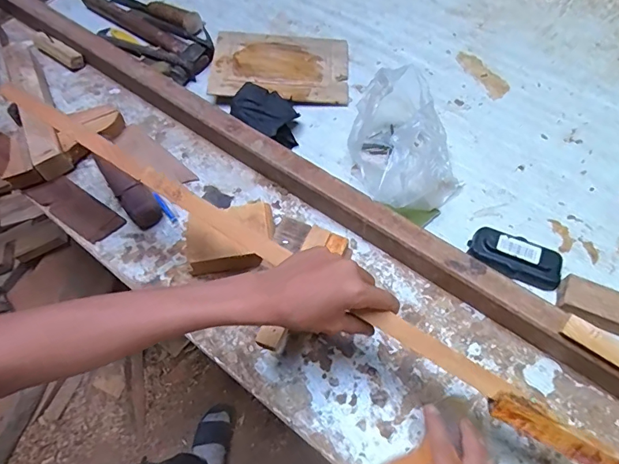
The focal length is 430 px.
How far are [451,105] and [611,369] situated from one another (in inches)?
16.67

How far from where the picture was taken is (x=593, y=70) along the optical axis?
0.707 meters

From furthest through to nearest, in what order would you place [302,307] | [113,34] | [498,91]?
[113,34] → [498,91] → [302,307]

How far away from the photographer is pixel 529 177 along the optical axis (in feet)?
1.988

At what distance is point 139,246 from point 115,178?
9.9 cm

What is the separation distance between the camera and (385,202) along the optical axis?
532 mm

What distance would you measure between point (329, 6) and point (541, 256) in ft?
1.966

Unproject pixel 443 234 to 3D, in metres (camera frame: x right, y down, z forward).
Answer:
(0.179, 0.003, 0.566)

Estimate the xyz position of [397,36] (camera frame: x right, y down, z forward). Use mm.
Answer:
(157, -350, 758)

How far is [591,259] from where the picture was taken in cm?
54.0

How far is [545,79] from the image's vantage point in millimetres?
696

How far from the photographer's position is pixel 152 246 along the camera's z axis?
1.862 feet

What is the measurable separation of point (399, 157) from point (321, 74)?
0.839 feet

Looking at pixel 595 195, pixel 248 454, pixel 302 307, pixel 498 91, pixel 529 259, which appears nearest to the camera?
pixel 302 307

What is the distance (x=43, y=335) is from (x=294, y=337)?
0.272 meters

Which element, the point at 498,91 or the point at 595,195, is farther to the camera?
the point at 498,91

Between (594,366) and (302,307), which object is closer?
(302,307)

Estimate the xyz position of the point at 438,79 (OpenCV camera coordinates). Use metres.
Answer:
(0.212, -0.251, 0.700)

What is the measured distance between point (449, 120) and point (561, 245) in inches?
9.55

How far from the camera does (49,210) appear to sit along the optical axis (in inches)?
23.45

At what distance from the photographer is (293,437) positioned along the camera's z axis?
44.95 inches

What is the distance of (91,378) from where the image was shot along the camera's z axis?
1195mm

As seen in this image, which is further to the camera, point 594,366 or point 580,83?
point 580,83
